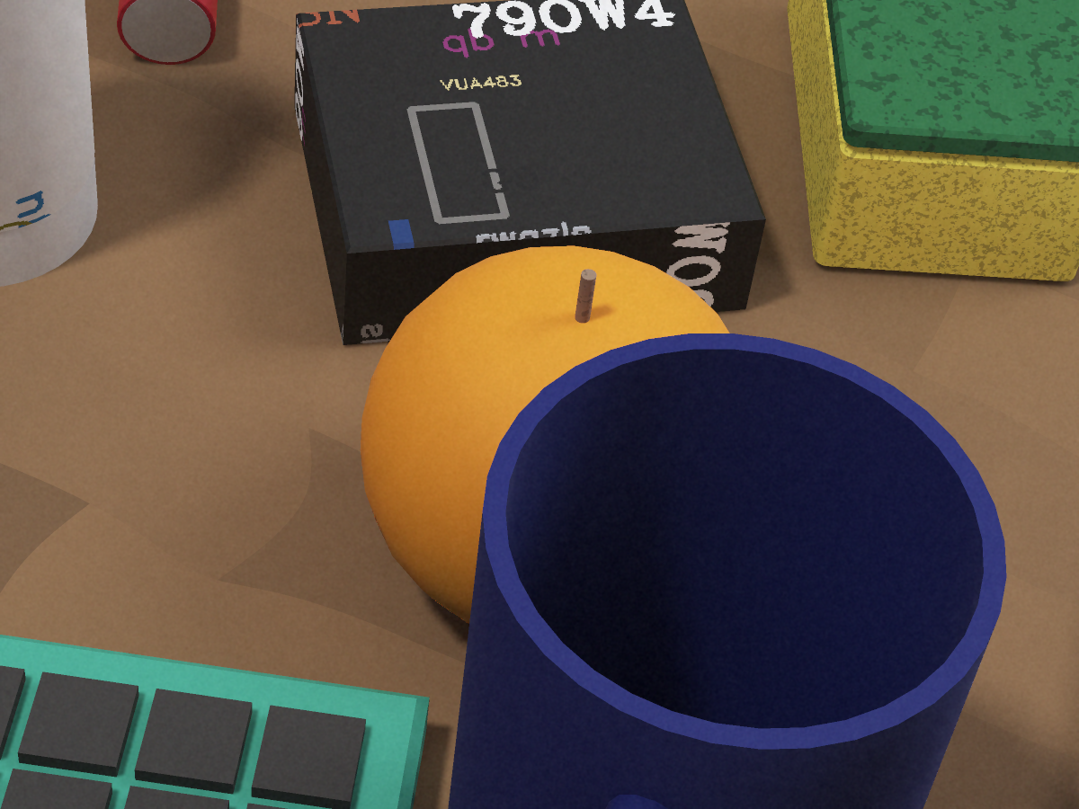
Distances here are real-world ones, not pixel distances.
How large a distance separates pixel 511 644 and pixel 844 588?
74 mm

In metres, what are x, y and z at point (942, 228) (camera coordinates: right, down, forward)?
(0.082, -0.036, 0.490)

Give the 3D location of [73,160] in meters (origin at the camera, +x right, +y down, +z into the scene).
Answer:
(-0.090, -0.047, 0.467)

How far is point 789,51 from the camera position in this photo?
546mm

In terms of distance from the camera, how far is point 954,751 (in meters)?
0.424

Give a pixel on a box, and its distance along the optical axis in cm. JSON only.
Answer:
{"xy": [516, 147], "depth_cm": 47.6}

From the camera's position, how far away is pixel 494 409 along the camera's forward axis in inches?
15.26

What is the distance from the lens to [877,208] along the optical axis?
48.6cm

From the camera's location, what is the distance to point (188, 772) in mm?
387

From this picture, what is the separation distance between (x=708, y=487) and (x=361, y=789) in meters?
0.082

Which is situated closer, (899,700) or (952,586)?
(899,700)

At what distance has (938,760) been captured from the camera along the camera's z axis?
321 millimetres

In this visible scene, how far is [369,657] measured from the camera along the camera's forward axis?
1.396 ft

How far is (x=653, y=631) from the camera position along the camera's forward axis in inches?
15.11

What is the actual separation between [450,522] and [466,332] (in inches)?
1.24

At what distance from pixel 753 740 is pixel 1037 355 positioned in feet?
0.714

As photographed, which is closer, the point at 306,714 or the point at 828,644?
the point at 828,644
